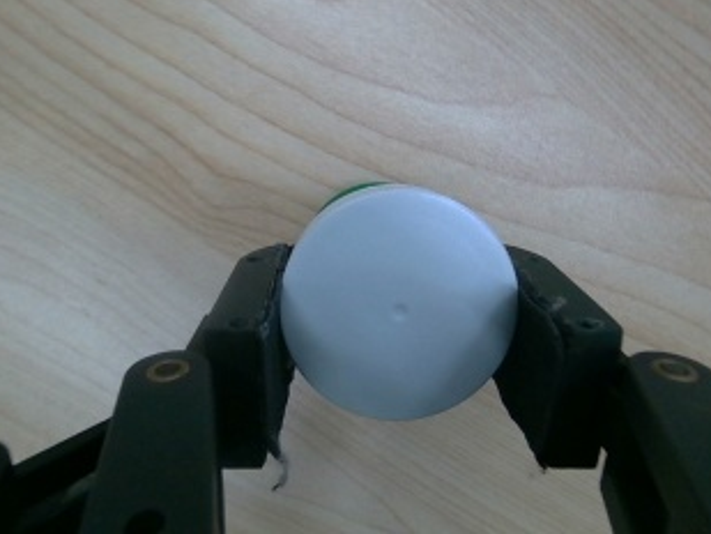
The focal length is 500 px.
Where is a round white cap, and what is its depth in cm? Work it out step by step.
Location: (399, 277)
Opposite edges: (281, 301), (516, 301)
Size in pixels = 516 - 281 = 235 px
True size ≈ 3.9 cm
Depth = focal length * true size / size in pixels = 500 * 3.9 / 235 = 8.3 cm
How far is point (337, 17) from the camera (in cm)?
13.2
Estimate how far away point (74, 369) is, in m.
0.149
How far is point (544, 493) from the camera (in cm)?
15.6
